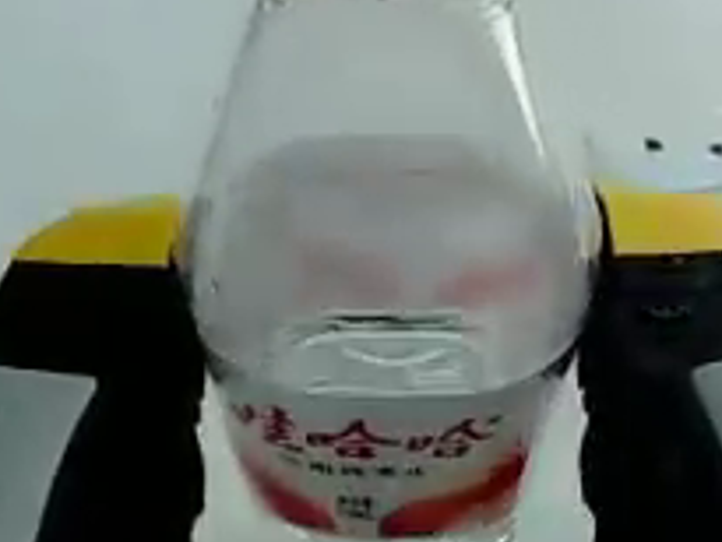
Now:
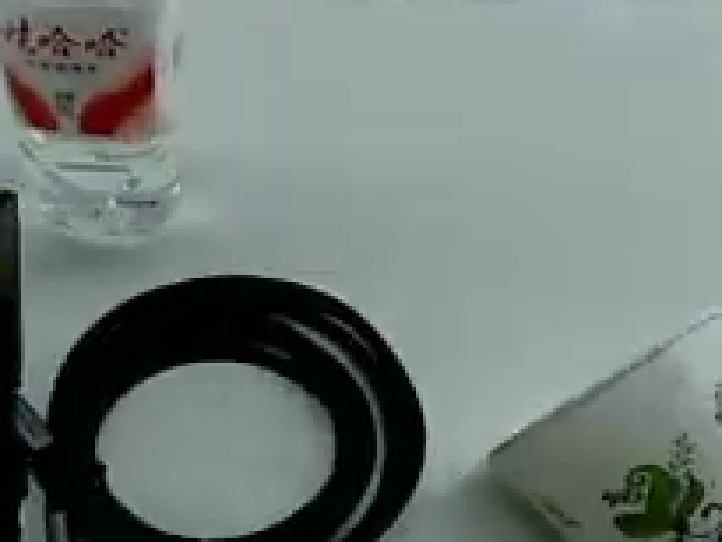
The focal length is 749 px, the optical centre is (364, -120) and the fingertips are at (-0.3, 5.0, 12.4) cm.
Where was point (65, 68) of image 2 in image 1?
[361, 471]
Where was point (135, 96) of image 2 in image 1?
[485, 492]
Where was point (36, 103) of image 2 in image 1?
[300, 505]
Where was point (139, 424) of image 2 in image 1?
out of view
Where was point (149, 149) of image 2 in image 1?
[483, 535]
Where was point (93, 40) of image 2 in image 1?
[427, 437]
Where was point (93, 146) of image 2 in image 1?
out of view
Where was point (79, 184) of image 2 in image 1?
out of view
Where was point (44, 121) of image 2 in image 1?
[311, 521]
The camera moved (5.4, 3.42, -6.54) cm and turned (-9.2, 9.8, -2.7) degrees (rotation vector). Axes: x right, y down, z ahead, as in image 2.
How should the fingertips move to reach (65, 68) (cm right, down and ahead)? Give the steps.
Match in image 1: (361, 471)
Lens distortion: too large to triangulate
Estimated depth ~ 17.7 cm
Right of the camera ~ -7.7 cm
Down from the camera ~ 4.8 cm
Offset = (right, down, depth) - fingertips = (-7.7, 4.8, 17.7) - (-0.3, 5.0, 12.4) = (-7.4, -0.2, 5.3) cm
Between the fingers? no
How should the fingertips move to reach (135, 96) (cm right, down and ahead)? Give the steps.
Match in image 1: (485, 492)
Lens distortion: too large to triangulate
Estimated depth ~ 18.8 cm
Right of the camera ~ -6.1 cm
Down from the camera ~ 5.8 cm
Offset = (right, down, depth) - fingertips = (-6.1, 5.8, 18.8) - (-0.3, 5.0, 12.4) = (-5.8, 0.8, 6.4) cm
Between the fingers? no
